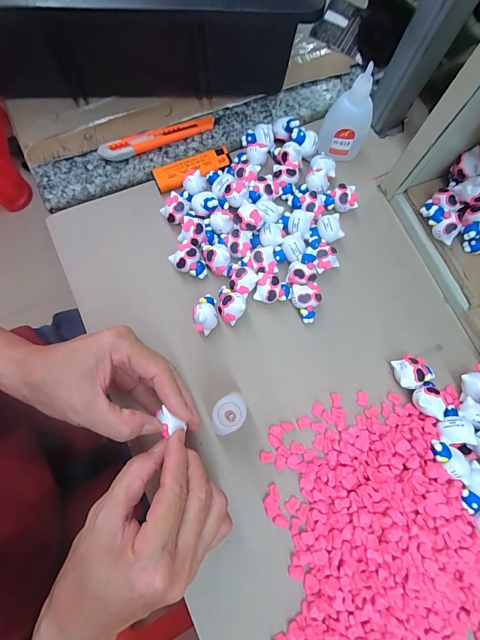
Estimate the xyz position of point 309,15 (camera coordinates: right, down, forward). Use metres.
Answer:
(0.055, -0.240, 0.253)

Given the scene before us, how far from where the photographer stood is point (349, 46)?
1.203 feet

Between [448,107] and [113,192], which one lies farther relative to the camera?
[113,192]

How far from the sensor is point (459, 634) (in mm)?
227

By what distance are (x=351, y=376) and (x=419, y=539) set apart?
0.12 meters

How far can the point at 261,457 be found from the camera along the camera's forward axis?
0.27m

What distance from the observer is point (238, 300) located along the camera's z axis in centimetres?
27.8

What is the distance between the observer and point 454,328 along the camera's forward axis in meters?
0.30

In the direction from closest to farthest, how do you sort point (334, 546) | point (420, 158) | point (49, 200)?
1. point (334, 546)
2. point (420, 158)
3. point (49, 200)

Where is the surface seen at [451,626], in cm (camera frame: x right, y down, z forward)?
(15.0, 21.7, 22.7)

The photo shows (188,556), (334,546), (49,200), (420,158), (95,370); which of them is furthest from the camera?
(49,200)

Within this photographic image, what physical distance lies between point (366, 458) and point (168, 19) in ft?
1.25

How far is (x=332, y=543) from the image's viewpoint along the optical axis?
0.24 m

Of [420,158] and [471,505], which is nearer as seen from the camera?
[471,505]

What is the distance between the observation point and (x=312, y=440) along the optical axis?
10.81 inches

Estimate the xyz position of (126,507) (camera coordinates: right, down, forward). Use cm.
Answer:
(-6.9, 11.5, 19.7)

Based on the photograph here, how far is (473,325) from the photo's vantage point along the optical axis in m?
0.29

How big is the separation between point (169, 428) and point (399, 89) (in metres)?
0.37

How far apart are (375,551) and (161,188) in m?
0.36

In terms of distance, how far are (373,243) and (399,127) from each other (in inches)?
6.00

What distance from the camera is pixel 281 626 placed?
0.24 metres

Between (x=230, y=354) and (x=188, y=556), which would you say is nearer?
(x=188, y=556)

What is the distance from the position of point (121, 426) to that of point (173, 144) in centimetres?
28.1
